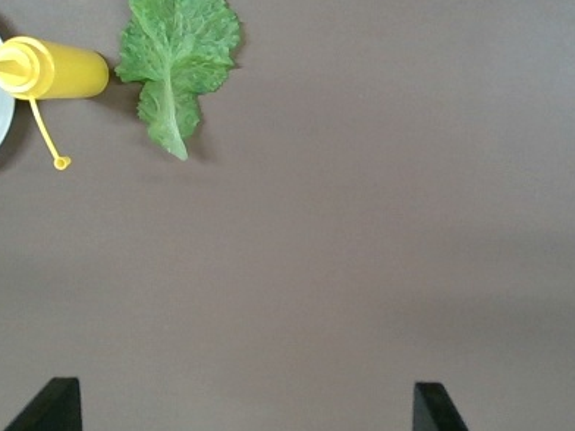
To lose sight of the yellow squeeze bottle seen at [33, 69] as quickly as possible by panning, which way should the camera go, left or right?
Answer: Right.
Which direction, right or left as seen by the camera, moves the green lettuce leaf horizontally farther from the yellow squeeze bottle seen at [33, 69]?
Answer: Right.
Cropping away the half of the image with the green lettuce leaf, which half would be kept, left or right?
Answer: Right.
